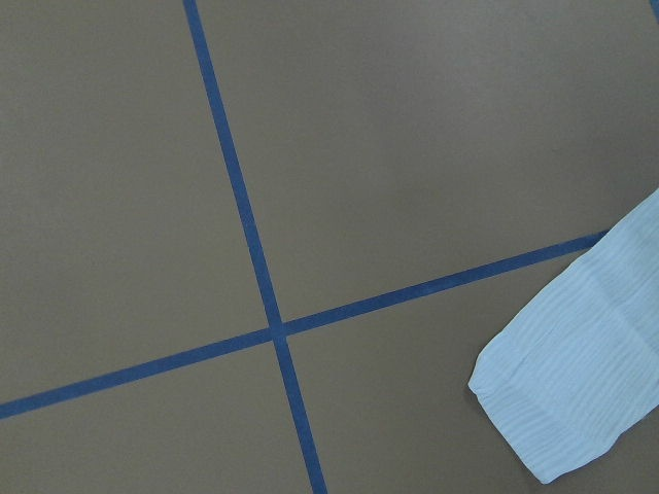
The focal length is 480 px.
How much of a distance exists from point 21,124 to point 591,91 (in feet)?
1.505

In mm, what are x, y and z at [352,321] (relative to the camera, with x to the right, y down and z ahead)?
(17, 54, 359)

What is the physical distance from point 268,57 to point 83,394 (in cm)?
28.9

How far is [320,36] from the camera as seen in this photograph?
0.392 metres

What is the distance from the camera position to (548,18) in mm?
412

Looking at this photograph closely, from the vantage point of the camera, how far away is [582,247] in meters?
0.383

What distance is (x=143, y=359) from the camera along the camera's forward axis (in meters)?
0.342

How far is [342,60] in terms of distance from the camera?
39.0 cm

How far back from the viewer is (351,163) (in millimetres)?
377

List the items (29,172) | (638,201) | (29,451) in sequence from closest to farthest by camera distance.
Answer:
(29,451)
(29,172)
(638,201)

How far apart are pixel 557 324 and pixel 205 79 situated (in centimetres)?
33.5

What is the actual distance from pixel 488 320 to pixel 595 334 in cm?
8.5

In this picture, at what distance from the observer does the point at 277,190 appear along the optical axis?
369 mm

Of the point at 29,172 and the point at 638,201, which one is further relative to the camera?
the point at 638,201

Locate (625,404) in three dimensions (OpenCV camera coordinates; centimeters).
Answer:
(22.5, 11.8, 36.2)

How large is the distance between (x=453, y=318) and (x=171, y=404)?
0.216 metres

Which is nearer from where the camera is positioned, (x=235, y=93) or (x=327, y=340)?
(x=327, y=340)

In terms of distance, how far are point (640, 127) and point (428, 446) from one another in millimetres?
317

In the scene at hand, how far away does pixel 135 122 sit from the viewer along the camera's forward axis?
367 millimetres

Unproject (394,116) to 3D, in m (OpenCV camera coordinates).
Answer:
(0.052, -0.107, 0.386)

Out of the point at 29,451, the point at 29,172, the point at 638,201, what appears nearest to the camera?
the point at 29,451

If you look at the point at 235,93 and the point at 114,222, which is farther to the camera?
the point at 235,93

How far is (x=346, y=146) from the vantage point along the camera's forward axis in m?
0.379
